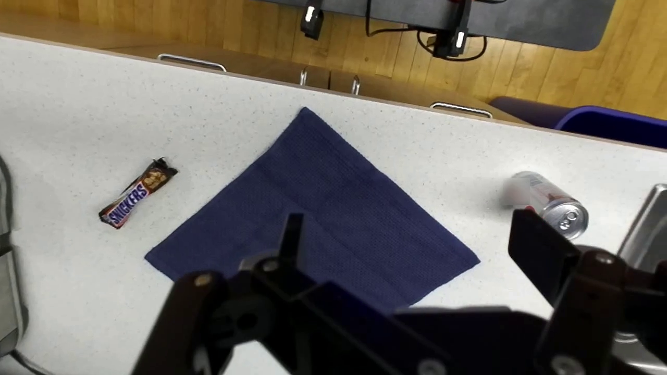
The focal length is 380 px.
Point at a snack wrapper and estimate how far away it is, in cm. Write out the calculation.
Location: (136, 195)
Edge pixels: (106, 223), (167, 164)
Apparent size = √((167 - 106)² + (223 - 164)²) = 85 px
Real size ≈ 11.5 cm
Distance from the camera = focal length · real size / apparent size = 380 · 11.5 / 85 = 51.4 cm
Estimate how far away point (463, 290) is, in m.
0.587
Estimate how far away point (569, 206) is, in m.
0.432
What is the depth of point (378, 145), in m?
0.498
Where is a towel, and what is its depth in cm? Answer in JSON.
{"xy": [318, 198], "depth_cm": 52.4}
